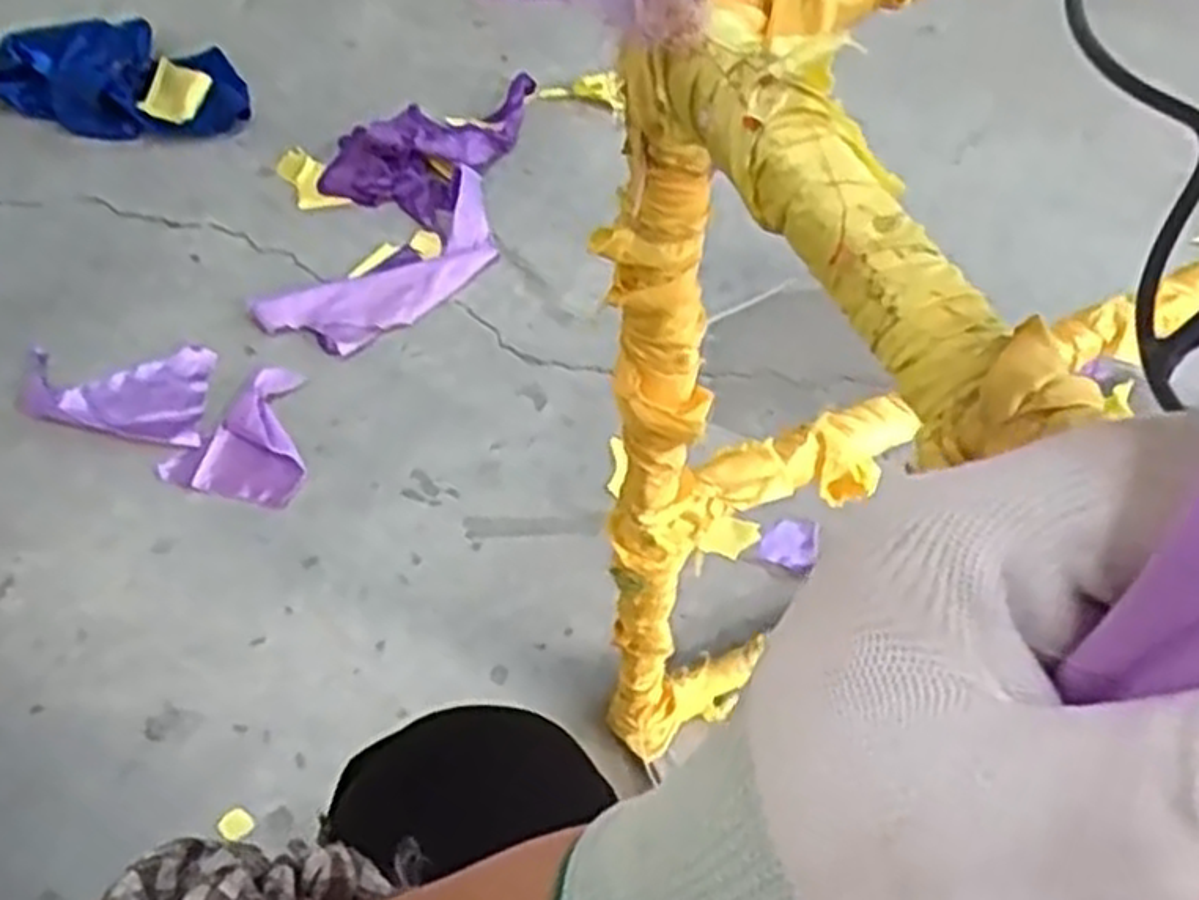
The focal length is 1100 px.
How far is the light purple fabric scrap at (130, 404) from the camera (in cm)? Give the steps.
Edges: (29, 369), (205, 400)
Actual size ≈ 18.5 cm
Apparent size = sqrt((205 - 29)^2 + (400 - 369)^2) = 179 px
Distance = focal length * actual size / apparent size = 1100 * 18.5 / 179 = 113.7 cm
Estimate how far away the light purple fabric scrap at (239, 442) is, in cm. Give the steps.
Edges: (156, 468), (306, 467)
Actual size ≈ 14.7 cm
Apparent size = sqrt((306 - 156)^2 + (468 - 467)^2) = 150 px
Distance = focal length * actual size / apparent size = 1100 * 14.7 / 150 = 107.8 cm
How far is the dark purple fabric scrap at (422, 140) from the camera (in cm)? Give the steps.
Edges: (318, 189), (535, 83)
Actual size ≈ 28.4 cm
Apparent size = sqrt((535 - 318)^2 + (189 - 83)^2) = 242 px
Distance = focal length * actual size / apparent size = 1100 * 28.4 / 242 = 129.1 cm
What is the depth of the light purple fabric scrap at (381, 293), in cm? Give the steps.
Edges: (259, 325), (482, 179)
Actual size ≈ 29.3 cm
Apparent size = sqrt((482 - 259)^2 + (325 - 179)^2) = 267 px
Distance = focal length * actual size / apparent size = 1100 * 29.3 / 267 = 120.7 cm
